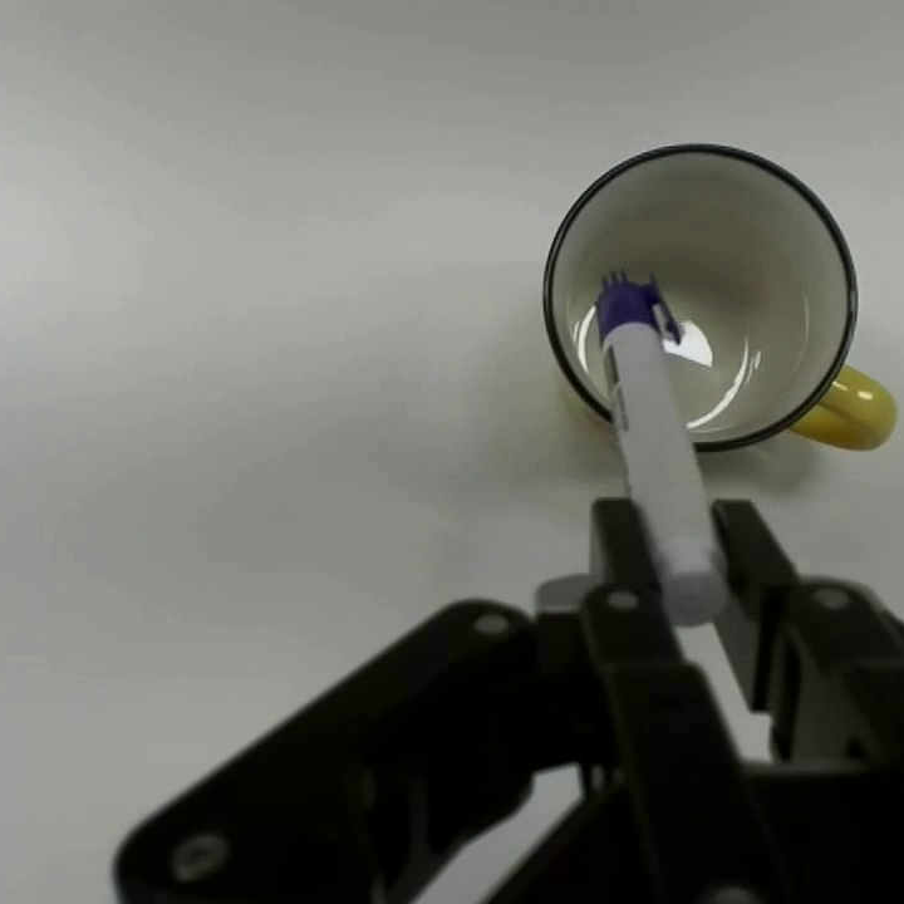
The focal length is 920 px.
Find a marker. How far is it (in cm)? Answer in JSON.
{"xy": [656, 447], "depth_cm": 17.9}
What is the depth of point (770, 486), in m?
0.356
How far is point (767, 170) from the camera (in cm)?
27.7
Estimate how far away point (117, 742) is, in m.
0.354
